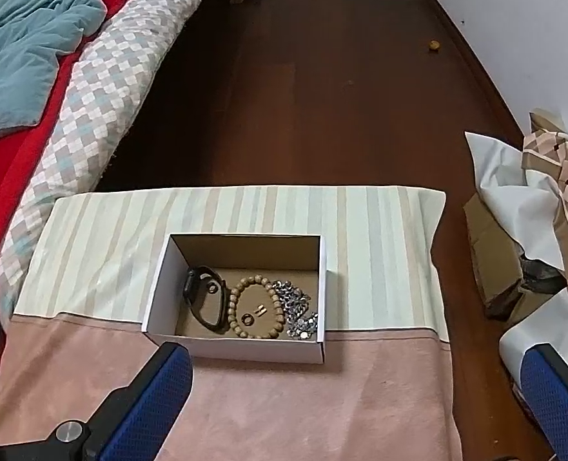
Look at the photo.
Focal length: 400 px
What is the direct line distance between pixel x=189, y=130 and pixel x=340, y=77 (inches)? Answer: My estimate is 23.9 inches.
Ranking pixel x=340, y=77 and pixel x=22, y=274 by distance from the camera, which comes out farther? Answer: I think pixel x=340, y=77.
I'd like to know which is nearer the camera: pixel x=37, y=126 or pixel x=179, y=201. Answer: Pixel x=179, y=201 sits closer.
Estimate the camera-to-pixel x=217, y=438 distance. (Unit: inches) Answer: Pixel x=217, y=438 sits about 14.6 inches away.
